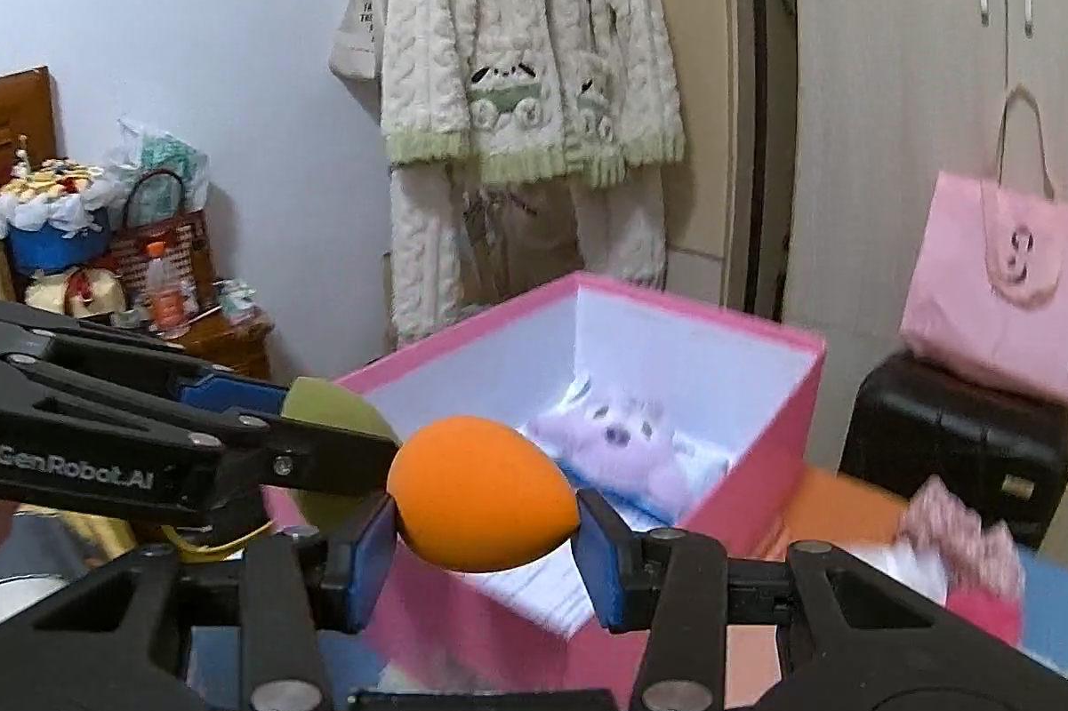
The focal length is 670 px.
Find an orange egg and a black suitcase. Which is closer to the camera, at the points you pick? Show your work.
Orange egg: at (482, 503), depth ≈ 13.7 cm
Black suitcase: at (1001, 451), depth ≈ 67.0 cm
Comparison: 13.7 < 67.0
Answer: orange egg
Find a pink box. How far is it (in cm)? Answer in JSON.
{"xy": [734, 379], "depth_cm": 43.7}
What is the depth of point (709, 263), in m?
1.293
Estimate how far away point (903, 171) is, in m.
0.849
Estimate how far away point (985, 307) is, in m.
0.714
